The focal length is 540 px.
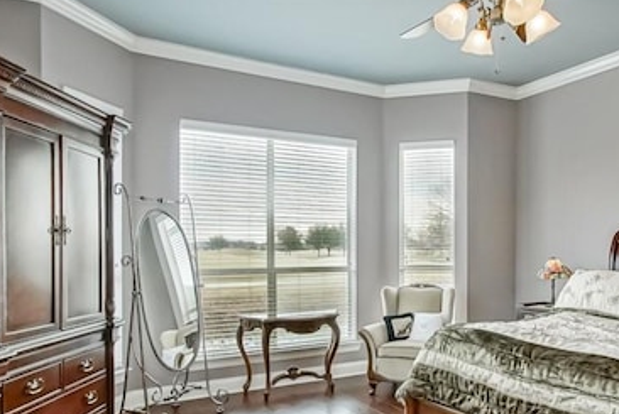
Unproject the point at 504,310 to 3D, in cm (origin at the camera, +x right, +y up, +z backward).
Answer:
(207, -109, -553)

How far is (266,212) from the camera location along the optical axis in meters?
5.29

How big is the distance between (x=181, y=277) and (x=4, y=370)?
6.62ft

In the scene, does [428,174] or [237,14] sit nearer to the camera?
[237,14]

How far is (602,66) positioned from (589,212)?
4.32 ft

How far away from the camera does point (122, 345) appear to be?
4.43m

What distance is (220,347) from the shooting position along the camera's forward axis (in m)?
4.99

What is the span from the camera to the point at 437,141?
5.55 m

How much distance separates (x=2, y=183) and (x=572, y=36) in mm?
4048

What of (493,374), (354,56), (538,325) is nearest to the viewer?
(493,374)

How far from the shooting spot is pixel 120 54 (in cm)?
463

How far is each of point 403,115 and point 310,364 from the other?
273 cm

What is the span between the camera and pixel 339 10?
402 cm

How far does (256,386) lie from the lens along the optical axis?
5005mm

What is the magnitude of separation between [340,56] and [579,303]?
9.49 ft

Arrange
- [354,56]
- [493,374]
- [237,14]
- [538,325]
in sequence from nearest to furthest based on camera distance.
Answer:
[493,374] → [538,325] → [237,14] → [354,56]

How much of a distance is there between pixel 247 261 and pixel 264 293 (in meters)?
0.36

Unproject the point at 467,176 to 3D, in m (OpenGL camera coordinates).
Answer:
(1.61, 0.30, -5.43)

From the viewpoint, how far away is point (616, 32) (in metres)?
4.17

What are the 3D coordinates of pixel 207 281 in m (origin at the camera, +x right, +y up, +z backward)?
(-0.91, -0.68, -4.97)

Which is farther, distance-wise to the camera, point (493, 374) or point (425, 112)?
point (425, 112)

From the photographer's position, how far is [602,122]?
482cm

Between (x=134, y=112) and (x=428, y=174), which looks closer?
(x=134, y=112)
